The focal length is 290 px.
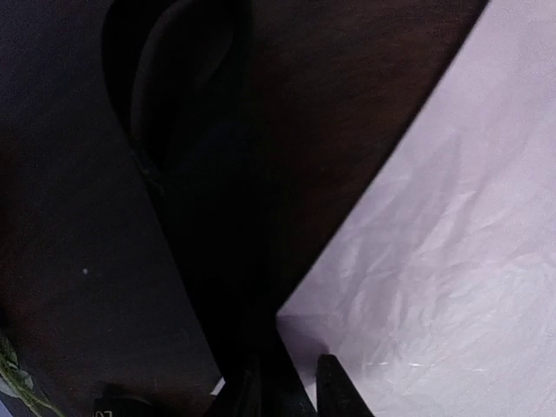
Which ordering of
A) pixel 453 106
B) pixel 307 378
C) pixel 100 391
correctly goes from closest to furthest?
pixel 453 106
pixel 307 378
pixel 100 391

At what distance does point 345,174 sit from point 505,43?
7.0 cm

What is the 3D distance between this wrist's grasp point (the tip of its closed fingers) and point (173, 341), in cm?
4.5

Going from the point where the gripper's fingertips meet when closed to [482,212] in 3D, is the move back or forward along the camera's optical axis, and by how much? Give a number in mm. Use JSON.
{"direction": "back", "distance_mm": 18}

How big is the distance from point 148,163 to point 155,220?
1.9 centimetres

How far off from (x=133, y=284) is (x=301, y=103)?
0.09 metres

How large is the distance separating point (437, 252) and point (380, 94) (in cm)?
4.9

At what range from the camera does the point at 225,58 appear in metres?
0.08

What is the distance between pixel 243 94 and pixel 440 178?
6.1cm

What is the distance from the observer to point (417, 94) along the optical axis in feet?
0.23

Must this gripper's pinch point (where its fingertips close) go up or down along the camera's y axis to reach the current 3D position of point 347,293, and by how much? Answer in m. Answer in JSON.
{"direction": "up", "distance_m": 0.030}

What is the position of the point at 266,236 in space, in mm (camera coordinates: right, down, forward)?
(-6, 6, 86)

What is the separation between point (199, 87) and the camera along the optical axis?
0.08 meters

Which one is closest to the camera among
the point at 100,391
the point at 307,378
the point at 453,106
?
the point at 453,106

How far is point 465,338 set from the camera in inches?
3.29

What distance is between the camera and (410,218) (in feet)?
0.26

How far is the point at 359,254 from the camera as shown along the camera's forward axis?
3.25 inches

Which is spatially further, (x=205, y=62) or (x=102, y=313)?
(x=102, y=313)

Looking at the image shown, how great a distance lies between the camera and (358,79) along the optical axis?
7.3 cm

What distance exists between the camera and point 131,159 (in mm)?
86

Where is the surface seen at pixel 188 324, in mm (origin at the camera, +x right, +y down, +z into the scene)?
(-35, 38, 96)

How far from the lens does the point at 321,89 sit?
0.07m

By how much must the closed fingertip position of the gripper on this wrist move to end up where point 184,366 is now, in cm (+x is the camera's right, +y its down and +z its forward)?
(-4.1, 0.6, 0.8)

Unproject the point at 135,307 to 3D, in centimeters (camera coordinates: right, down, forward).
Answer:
(-5.8, 3.5, 9.8)

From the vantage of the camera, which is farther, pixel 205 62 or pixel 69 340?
pixel 69 340

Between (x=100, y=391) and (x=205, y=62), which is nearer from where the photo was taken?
(x=205, y=62)

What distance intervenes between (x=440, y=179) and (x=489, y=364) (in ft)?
0.25
